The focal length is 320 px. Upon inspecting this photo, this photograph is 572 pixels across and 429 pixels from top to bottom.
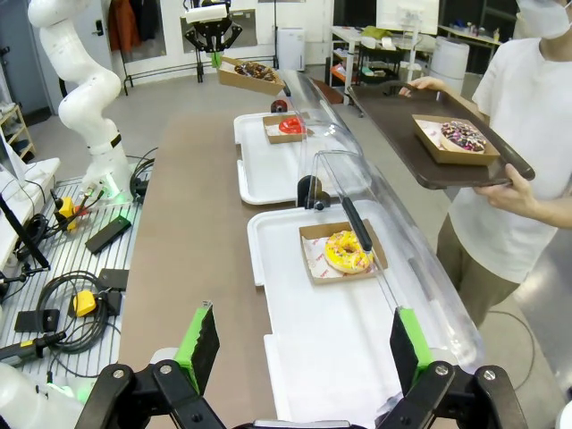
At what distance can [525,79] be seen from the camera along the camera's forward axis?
47.2 centimetres

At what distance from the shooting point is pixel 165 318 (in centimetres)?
52.7

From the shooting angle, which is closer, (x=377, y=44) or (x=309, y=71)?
(x=377, y=44)

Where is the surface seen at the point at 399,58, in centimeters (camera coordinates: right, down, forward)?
(111.1, -162.0, 280.8)

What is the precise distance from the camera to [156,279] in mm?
589

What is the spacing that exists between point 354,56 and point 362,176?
9.522 feet

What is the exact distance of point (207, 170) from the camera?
0.85 meters

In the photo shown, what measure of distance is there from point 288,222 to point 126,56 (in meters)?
4.22

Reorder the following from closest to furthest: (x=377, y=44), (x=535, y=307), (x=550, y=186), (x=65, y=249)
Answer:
1. (x=550, y=186)
2. (x=65, y=249)
3. (x=535, y=307)
4. (x=377, y=44)

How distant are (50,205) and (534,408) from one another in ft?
7.51

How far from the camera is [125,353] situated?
47.3 centimetres

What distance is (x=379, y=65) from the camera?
2.89 metres

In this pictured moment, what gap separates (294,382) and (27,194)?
3.680 feet

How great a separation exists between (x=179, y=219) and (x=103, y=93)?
1.563 feet

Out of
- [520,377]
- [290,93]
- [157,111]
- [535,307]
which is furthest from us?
[157,111]

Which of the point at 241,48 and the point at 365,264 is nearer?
the point at 365,264

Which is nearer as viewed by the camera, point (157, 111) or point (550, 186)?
point (550, 186)

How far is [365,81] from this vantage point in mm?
2892

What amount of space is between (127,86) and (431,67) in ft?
12.49

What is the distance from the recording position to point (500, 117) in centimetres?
56.4

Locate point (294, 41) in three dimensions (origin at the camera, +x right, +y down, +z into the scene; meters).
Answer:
(0.092, -2.193, 3.534)

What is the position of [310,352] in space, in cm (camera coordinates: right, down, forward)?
(3.7, 20.3, 47.8)

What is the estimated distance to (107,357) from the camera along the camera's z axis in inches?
23.80
